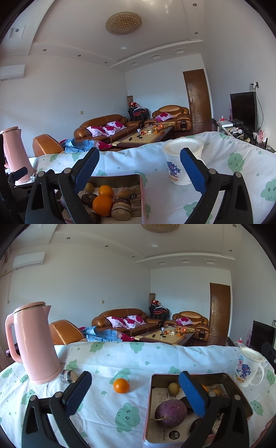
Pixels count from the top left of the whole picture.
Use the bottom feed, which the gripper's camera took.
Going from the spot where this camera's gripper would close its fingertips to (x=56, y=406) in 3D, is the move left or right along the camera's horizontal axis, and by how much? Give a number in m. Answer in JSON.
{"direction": "left", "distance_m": 0.053}

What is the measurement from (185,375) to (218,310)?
14.612ft

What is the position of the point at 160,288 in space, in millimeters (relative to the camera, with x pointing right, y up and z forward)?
(1111, 2370, 4122)

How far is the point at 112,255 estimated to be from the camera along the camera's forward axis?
8.124ft

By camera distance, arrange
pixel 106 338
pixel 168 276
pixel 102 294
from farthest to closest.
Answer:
pixel 168 276, pixel 102 294, pixel 106 338

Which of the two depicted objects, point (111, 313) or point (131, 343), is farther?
point (111, 313)

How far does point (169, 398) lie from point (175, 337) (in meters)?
1.590

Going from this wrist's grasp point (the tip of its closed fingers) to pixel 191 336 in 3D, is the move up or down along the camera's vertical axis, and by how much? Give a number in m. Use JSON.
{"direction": "up", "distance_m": 0.139}

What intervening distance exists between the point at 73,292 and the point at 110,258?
1.633 meters

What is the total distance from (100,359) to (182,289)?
174.26 inches

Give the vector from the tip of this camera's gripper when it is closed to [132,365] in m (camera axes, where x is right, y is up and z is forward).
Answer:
(-0.007, -0.034, 0.169)

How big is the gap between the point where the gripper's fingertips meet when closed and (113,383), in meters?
0.116

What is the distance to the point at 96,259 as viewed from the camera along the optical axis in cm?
215.9

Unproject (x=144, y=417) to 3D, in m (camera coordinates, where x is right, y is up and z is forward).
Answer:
(0.018, -0.139, 0.156)

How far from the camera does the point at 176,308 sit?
13.013 ft

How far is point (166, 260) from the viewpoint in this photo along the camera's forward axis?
2.985m

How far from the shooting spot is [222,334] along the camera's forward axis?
10.092 ft

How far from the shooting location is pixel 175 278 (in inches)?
141.75

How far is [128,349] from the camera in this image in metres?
0.325

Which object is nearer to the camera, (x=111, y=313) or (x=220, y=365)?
(x=220, y=365)

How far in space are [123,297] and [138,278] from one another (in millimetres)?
1204

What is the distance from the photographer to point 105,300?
2.773 meters

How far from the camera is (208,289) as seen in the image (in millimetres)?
2954

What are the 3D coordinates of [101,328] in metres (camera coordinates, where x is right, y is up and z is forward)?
(-0.724, 0.285, 2.190)

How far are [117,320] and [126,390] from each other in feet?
7.660

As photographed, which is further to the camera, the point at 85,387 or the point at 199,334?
the point at 199,334

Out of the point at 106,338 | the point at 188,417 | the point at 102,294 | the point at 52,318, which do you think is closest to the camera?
the point at 188,417
